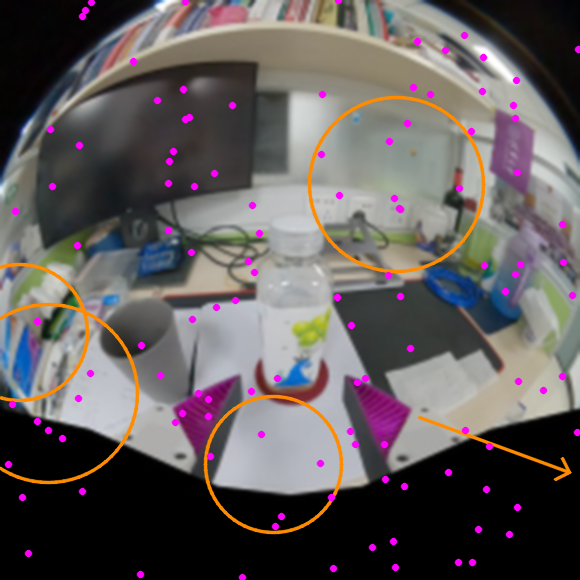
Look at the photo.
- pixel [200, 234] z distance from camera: 54 cm
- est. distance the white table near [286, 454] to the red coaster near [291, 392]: 7 cm
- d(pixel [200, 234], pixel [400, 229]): 55 cm
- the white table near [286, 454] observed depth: 17 cm
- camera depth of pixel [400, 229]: 59 cm
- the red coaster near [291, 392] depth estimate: 22 cm
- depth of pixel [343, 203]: 54 cm
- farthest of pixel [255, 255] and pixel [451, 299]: pixel [255, 255]
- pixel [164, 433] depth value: 7 cm
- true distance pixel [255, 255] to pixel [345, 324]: 26 cm
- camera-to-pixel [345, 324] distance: 33 cm
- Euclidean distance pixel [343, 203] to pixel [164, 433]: 57 cm
